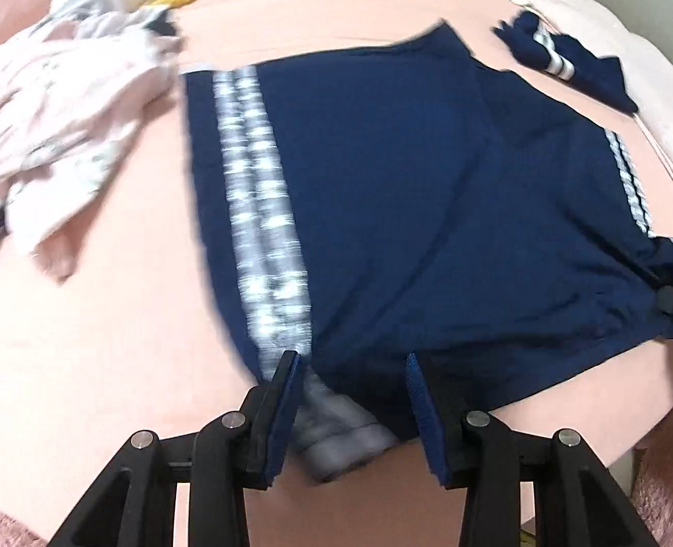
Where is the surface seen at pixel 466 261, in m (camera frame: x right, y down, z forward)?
(0.064, -0.006, 0.147)

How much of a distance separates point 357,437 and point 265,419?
57 mm

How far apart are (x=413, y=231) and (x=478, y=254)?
3.6 centimetres

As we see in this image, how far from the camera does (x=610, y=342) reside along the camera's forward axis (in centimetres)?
13.8

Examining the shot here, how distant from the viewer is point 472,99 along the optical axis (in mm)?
191

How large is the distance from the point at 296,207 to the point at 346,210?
0.081 ft

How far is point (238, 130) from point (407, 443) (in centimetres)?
19.1

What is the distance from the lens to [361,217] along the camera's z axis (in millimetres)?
153

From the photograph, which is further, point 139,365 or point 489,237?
point 489,237

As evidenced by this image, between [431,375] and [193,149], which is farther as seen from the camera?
[193,149]

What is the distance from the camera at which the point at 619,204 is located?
168 millimetres

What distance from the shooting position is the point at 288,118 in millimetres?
177

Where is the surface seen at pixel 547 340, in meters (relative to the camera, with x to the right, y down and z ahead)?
(0.109, 0.034, 0.135)

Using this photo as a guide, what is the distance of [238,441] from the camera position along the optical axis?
0.230 feet

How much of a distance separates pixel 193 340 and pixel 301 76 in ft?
0.613

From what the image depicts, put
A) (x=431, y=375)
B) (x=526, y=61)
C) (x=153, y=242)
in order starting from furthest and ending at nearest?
(x=526, y=61) > (x=153, y=242) > (x=431, y=375)

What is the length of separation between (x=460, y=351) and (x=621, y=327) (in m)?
0.126

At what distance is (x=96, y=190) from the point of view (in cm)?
14.8

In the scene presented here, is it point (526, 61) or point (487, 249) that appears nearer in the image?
point (487, 249)

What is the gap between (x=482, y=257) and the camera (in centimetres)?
14.9

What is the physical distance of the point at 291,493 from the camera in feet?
0.366

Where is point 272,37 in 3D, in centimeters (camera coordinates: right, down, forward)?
(-6.2, -22.0, 23.2)

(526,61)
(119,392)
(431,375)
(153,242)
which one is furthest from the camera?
(526,61)
